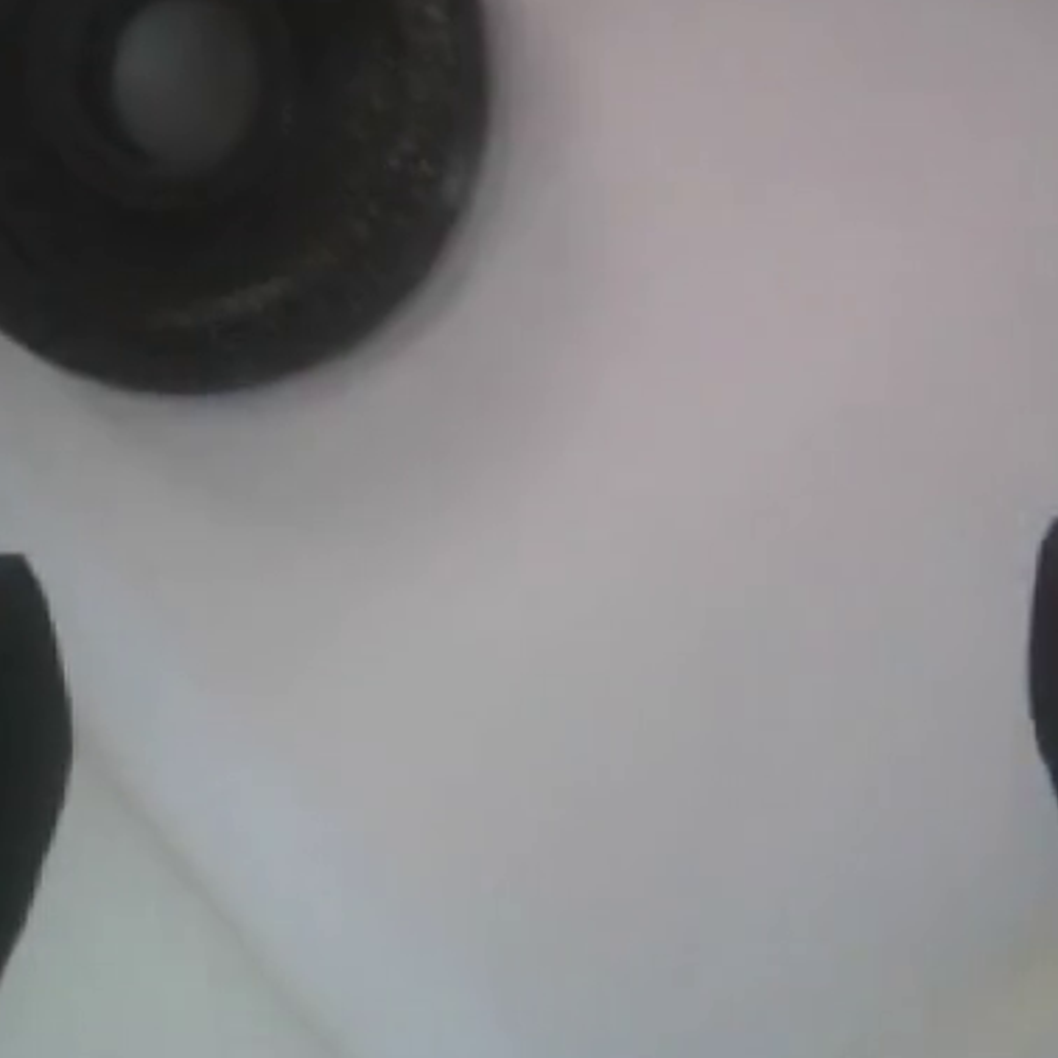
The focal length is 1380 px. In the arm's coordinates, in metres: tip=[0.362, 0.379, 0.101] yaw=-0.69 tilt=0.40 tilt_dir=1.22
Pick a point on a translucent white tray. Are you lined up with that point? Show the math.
Translucent white tray: at (743, 438)
Going straight down, the gripper lands at: (582, 571)
Offset right in the image: about 0.024 m
Offset up in the image: about 0.021 m
Image right, in the arm's axes = (cos(yaw), sin(yaw)) = (cos(-0.69), sin(-0.69)) = (0.771, -0.637)
Image up, in the arm's axes = (-sin(yaw), cos(yaw)) = (0.637, 0.771)
Move = offset right * image right + offset up * image up = 0.024 * (0.771, -0.637) + 0.021 * (0.637, 0.771) = (0.032, 0.001) m
New position = tip + move = (0.362, 0.379) + (0.032, 0.001) = (0.394, 0.380) m
Distance to move = sqrt(0.032^2 + 0.001^2) = 0.032 m
Lined up (within 0.02 m)? 0.032 >= 0.02, so no
